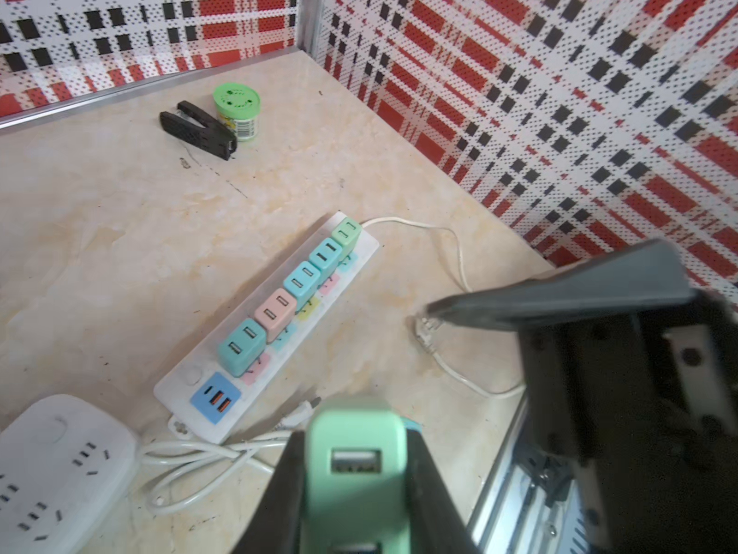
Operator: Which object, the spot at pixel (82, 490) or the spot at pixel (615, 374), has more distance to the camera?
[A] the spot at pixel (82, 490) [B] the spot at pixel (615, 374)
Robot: A
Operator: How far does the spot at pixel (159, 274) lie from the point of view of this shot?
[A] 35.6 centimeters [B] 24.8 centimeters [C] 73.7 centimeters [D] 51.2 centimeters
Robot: A
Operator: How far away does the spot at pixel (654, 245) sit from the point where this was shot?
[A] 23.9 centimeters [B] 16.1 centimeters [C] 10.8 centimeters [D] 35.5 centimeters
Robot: C
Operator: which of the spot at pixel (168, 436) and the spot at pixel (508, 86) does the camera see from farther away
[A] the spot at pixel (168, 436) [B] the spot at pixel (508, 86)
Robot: B
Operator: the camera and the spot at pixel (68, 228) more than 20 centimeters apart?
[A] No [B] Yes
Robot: B
